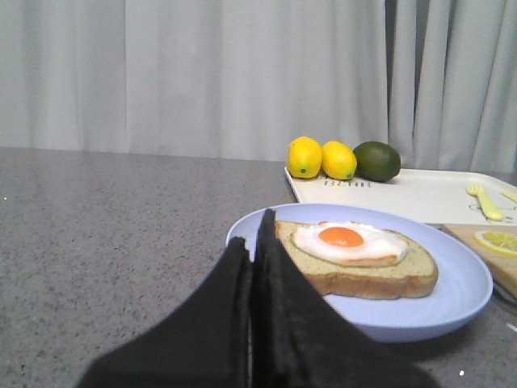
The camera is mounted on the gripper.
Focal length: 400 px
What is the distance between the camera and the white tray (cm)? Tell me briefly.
Looks like 62.7 cm.

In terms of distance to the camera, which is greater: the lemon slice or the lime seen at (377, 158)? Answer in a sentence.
The lime is the more distant one.

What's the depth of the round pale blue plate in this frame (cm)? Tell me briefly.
About 36.1 cm from the camera.

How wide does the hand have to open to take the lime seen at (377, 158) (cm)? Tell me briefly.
The lime seen at (377, 158): about 6.9 cm.

